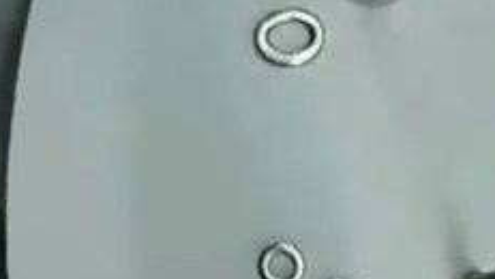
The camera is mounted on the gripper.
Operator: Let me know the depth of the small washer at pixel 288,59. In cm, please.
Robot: 22.4 centimetres
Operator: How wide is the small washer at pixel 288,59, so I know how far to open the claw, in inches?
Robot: 1.4 inches
